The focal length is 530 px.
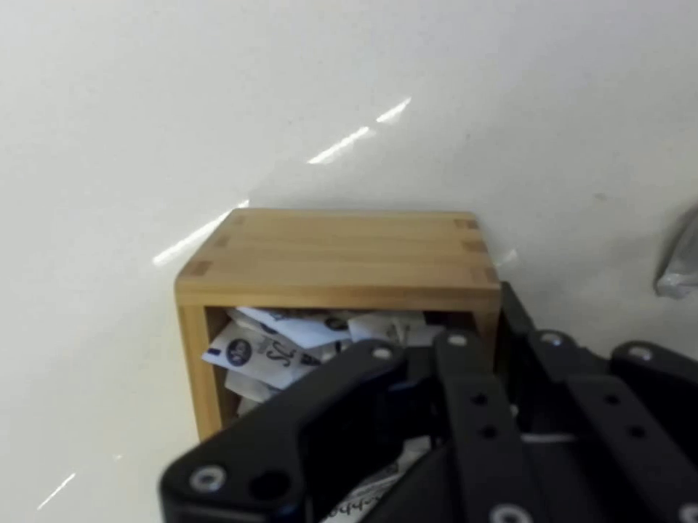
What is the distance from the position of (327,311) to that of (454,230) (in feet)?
0.17

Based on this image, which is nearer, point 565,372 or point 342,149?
point 565,372

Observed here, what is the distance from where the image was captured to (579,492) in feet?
0.27

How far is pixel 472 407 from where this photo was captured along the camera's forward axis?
3.69 inches

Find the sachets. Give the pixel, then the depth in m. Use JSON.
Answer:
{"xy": [265, 355], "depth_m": 0.158}

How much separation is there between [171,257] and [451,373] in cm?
15.0

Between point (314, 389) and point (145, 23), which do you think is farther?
point (145, 23)

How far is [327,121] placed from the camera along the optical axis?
19.2cm

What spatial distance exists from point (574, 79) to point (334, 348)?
0.392ft

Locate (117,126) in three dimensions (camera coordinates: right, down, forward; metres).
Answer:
(-0.086, -0.050, 0.203)

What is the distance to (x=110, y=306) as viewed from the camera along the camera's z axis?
0.24 m

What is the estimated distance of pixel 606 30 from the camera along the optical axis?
0.17 m

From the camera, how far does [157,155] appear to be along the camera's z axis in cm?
20.6

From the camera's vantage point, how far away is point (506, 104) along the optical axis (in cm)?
18.2

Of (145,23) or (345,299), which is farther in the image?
(145,23)

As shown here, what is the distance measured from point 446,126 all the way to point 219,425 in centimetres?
12.6

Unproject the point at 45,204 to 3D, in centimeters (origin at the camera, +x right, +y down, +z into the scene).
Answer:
(-12.1, -2.3, 22.0)

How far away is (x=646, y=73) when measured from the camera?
0.17 metres
